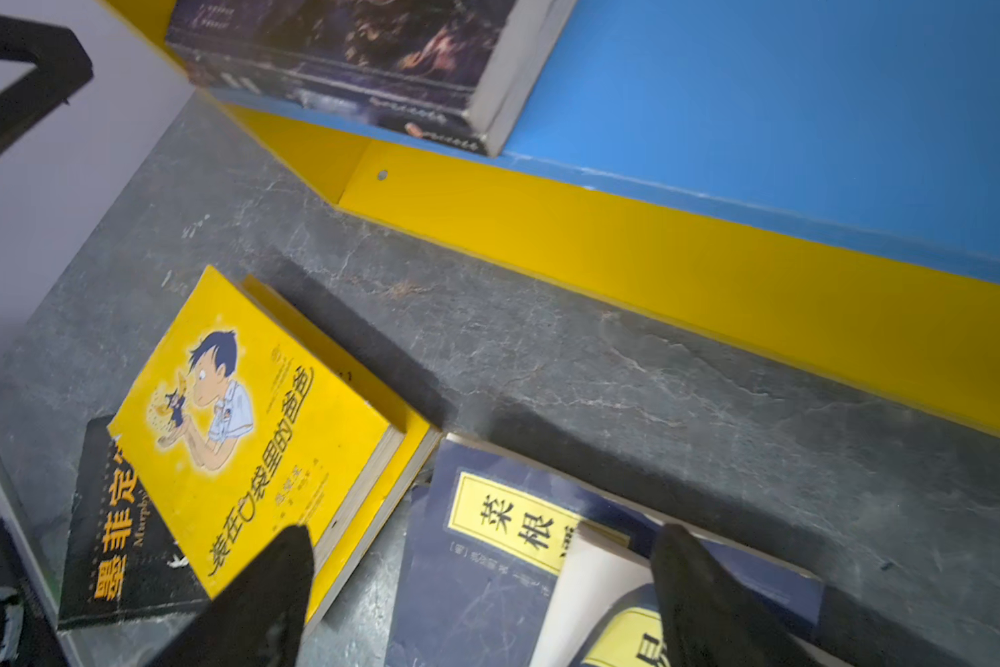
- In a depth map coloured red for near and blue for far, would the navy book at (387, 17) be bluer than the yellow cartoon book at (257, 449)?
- no
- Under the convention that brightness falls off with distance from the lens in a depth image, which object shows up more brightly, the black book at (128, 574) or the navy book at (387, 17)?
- the navy book
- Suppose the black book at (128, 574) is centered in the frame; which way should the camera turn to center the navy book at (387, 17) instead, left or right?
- right
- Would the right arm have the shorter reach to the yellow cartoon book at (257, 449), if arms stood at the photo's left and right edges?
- no
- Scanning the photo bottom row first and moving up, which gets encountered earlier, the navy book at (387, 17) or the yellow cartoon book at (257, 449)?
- the yellow cartoon book
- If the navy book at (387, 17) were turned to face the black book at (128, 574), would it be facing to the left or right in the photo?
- left
